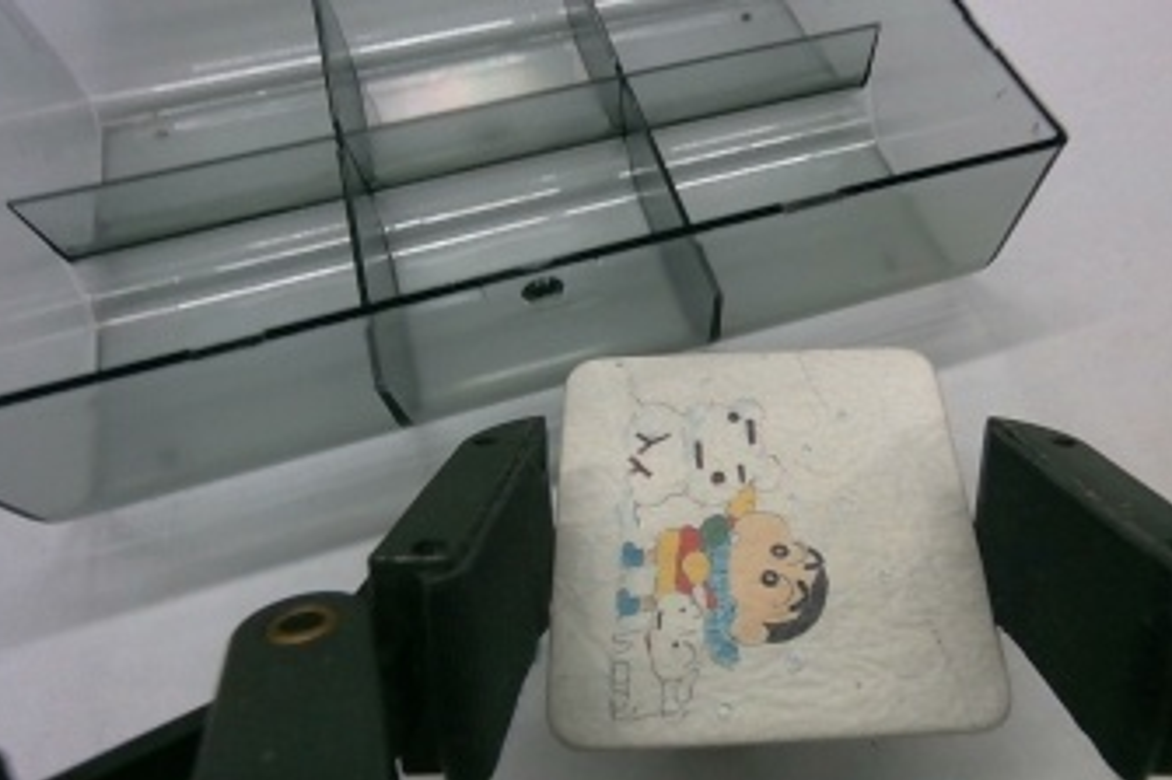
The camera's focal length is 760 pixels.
Query: The small white square tile located at (771, 610) width? A rough figure will do.
Result: ~0.05 metres
